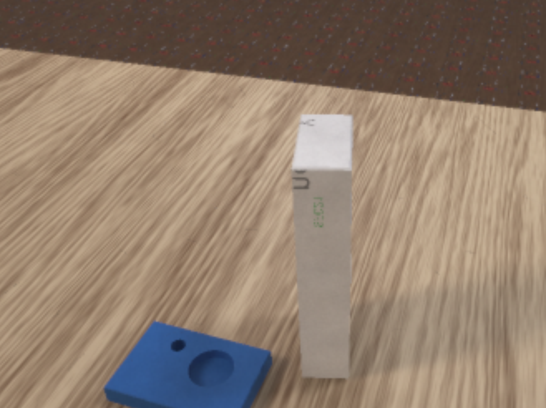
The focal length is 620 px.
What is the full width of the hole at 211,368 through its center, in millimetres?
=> roughly 21 mm
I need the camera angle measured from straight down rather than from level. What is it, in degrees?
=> roughly 54°
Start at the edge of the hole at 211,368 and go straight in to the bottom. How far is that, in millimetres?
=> roughly 5 mm
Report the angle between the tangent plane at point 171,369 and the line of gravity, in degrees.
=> roughly 90°
